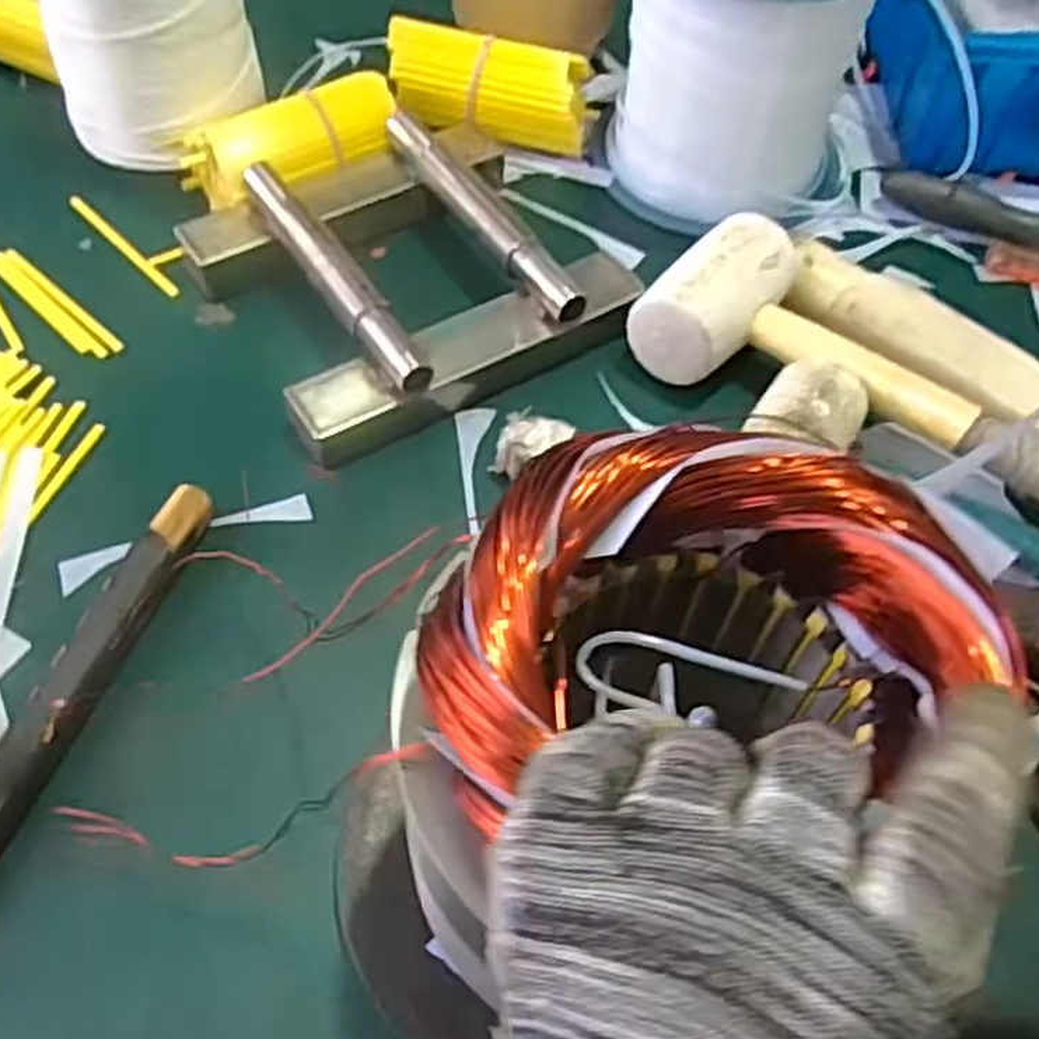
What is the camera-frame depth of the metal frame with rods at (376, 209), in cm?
52.9
